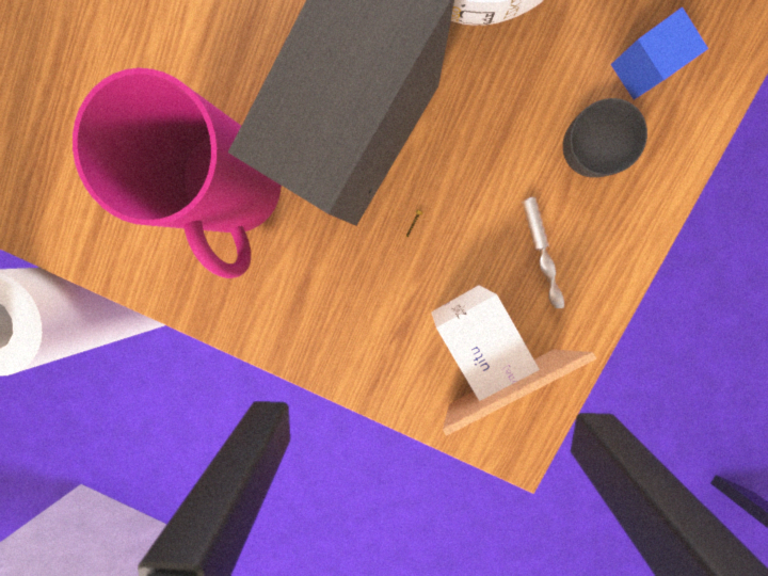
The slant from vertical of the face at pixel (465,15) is 9°.
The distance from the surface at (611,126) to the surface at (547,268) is 11.1 cm.
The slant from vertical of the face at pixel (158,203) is 0°.
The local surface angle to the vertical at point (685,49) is 90°.
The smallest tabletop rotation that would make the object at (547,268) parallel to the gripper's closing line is 71°.
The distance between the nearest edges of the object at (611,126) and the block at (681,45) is 1.3 cm.
